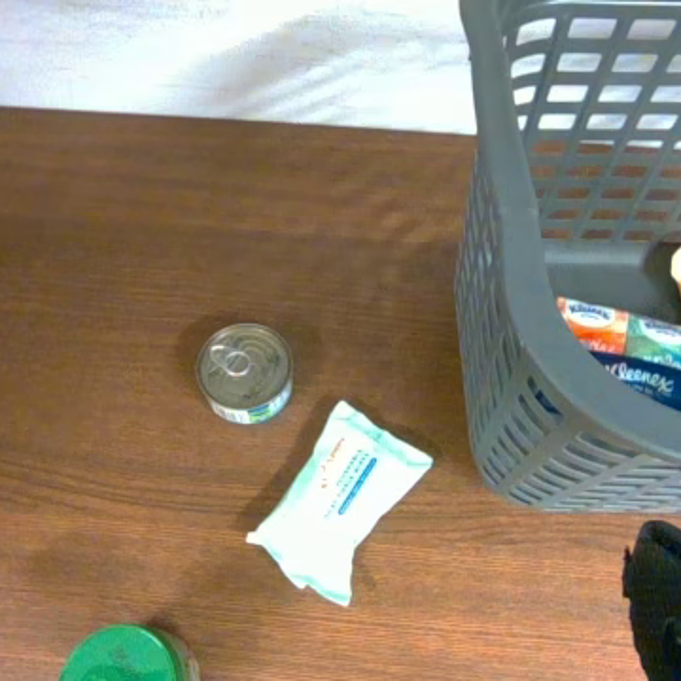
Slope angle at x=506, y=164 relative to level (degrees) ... 6°
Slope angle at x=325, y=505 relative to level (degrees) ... 6°
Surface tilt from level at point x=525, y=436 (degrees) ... 82°
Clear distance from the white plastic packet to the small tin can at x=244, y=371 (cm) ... 3.4 cm
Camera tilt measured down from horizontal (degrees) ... 62°
